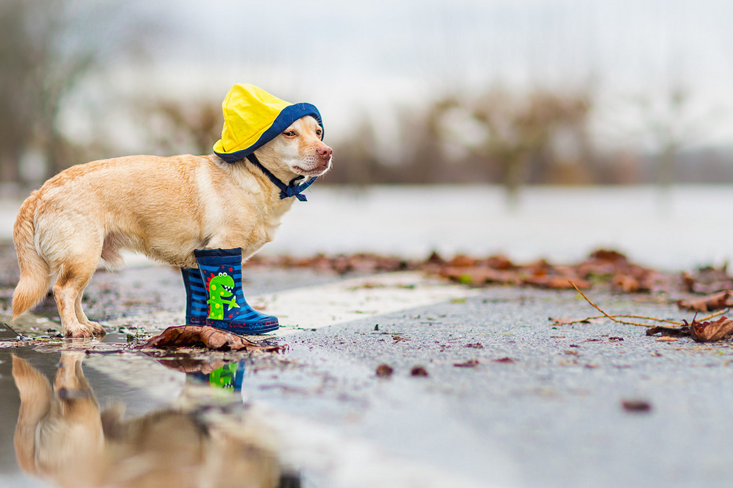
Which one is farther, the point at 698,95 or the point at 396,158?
the point at 396,158

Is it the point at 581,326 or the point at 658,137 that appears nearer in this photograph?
the point at 581,326

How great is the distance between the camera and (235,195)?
4499 mm

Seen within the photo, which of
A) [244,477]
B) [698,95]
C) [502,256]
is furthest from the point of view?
[698,95]

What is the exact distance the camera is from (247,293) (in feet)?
21.5

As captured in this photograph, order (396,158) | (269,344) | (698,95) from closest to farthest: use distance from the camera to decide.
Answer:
1. (269,344)
2. (698,95)
3. (396,158)

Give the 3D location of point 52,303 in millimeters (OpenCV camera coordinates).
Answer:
(-2212, 416, 5943)

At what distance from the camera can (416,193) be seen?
147 ft

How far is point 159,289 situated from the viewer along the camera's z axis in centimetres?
686

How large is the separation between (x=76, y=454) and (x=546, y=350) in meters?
2.20

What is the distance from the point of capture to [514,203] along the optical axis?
29.2 meters

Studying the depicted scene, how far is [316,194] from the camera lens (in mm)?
39673

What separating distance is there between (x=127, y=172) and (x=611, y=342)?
2599mm

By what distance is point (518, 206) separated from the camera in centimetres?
2968

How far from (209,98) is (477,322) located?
2853 centimetres

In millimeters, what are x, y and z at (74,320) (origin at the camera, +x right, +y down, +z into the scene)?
(-1509, 394, 4359)

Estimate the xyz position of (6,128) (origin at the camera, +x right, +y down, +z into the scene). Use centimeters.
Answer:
(-1448, -466, 3391)

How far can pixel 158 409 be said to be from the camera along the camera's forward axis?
9.40 ft

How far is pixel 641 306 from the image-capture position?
5.57 metres

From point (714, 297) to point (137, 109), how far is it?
2955 centimetres

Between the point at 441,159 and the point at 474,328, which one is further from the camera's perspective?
the point at 441,159

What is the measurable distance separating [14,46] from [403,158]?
1981 cm

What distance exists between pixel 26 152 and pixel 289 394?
3608 cm
